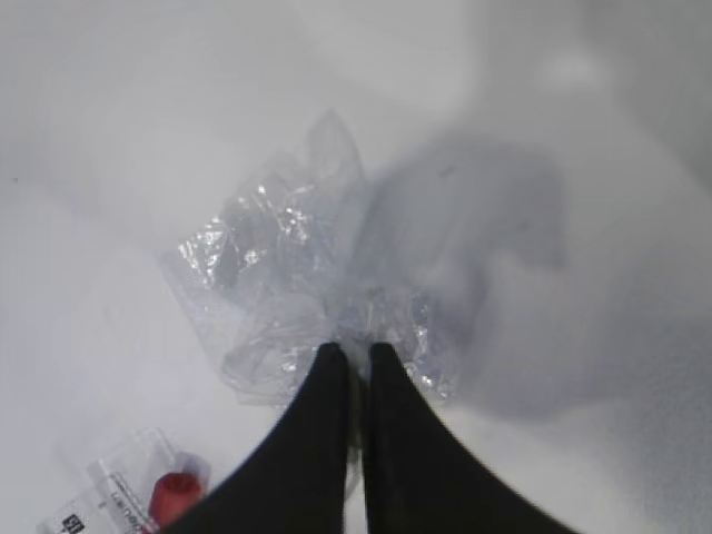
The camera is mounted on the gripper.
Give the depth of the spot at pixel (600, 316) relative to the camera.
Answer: Its depth is about 13.1 centimetres.
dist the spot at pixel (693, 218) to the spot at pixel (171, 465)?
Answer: That's roughly 15.2 centimetres.
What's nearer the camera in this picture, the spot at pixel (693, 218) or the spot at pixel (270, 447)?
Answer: The spot at pixel (270, 447), by the look of it.
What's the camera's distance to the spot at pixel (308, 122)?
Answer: It's 14.5 centimetres away.
